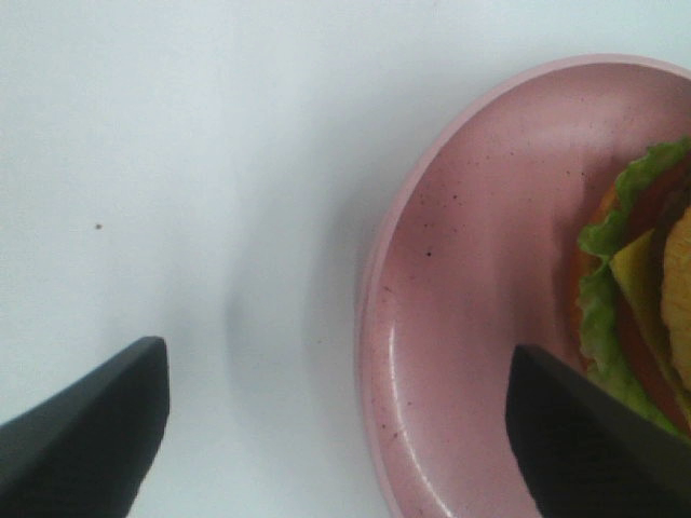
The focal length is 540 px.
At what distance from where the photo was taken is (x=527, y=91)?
0.18 meters

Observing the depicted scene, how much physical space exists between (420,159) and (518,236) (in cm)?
4.9

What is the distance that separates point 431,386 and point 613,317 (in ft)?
0.20

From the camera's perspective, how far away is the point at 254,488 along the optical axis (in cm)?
17.0

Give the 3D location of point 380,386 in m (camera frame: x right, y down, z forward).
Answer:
(0.012, 0.049, 0.180)

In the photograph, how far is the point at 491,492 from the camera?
0.19 m

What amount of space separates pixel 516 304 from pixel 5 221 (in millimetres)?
167

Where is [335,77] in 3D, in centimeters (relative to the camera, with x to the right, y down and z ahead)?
(-0.4, -5.6, 18.6)

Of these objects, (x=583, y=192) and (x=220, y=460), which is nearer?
(x=220, y=460)

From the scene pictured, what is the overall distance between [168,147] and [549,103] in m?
0.13

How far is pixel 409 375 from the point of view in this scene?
184 millimetres

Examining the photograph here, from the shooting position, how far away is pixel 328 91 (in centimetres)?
18.5

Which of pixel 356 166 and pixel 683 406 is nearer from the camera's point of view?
pixel 683 406

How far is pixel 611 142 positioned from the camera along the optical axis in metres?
0.20

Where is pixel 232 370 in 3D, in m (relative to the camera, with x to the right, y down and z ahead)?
(-0.036, 0.041, 0.171)

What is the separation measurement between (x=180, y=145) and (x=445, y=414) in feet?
0.41

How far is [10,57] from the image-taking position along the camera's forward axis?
16.3 centimetres

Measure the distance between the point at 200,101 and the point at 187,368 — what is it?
84 millimetres

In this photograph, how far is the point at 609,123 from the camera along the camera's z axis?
20.1 centimetres

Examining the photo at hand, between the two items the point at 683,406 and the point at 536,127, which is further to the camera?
the point at 536,127

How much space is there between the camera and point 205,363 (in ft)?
0.55
